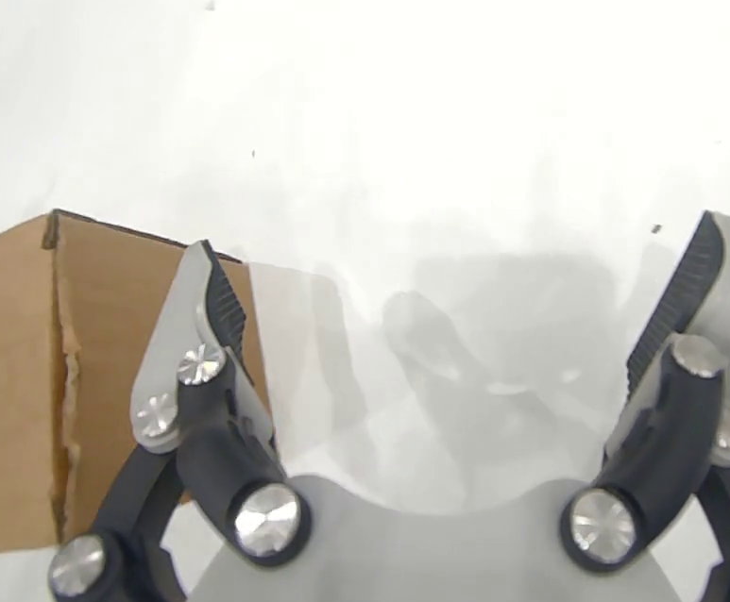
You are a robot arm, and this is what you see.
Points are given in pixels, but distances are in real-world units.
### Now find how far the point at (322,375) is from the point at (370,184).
approximately 3.1 in

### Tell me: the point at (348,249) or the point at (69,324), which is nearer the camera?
the point at (69,324)

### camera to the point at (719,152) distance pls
approximately 5.3 in

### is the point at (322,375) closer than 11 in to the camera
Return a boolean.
true

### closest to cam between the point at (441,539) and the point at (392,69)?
the point at (441,539)

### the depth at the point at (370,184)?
approximately 7.3 in

